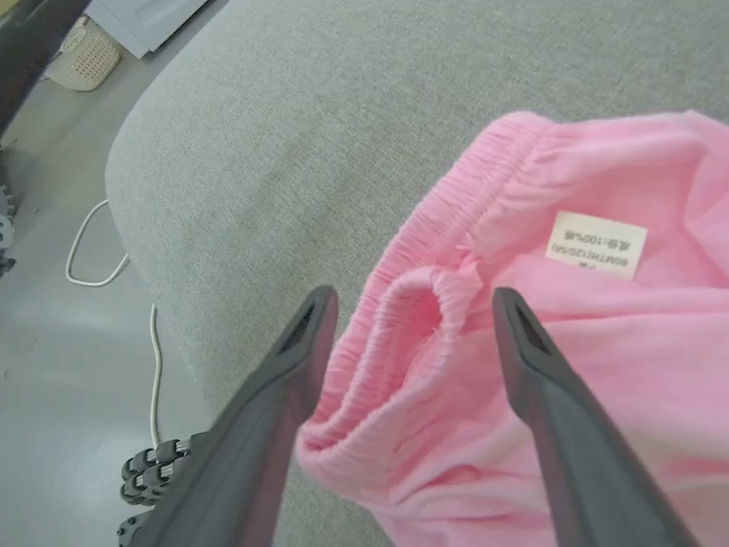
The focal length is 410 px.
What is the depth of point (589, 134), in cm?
13.1
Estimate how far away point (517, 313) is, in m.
0.091
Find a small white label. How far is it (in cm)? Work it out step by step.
Pixel: (593, 242)
Opposite edges: (590, 267), (602, 218)
Size in the image = sqrt((602 - 590)^2 + (267 - 218)^2) = 50 px
Physical size: about 1.5 cm
Distance = focal length * physical size / size in the image = 410 * 1.5 / 50 = 12.3 cm
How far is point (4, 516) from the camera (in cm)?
78.9
